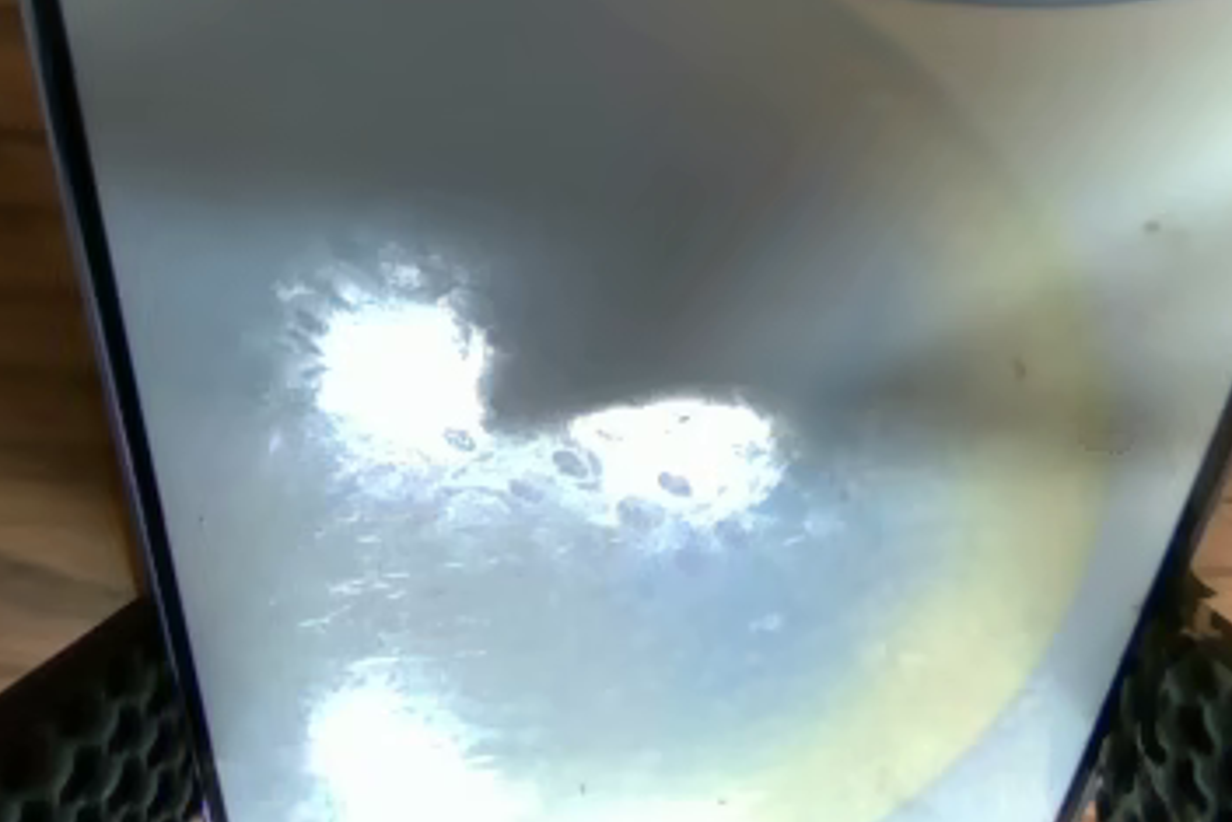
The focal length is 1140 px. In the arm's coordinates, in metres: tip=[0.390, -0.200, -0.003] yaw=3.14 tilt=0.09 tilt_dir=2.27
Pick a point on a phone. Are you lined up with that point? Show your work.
Phone: at (726, 12)
Where the gripper would land: (597, 659)
Error right in the image ≈ 0.007 m
Error up in the image ≈ 0.056 m
Image right, in the arm's axes = (cos(yaw), sin(yaw)) = (cos(3.14), sin(3.14)) = (-1.000, 0.002)
Image up, in the arm's axes = (-sin(yaw), cos(yaw)) = (-0.002, -1.000)
Move = error right × image right + error up × image up = 0.007 × (-1.000, 0.002) + 0.056 × (-0.002, -1.000) = (-0.007, -0.056) m
Goal = tip + move = (0.390, -0.200) + (-0.007, -0.056) = (0.383, -0.256) m
Distance to move = √((-0.007)² + (-0.056)²) = 0.056 m
Lined up (within 0.02 m)? 0.056 ≥ 0.02, so no
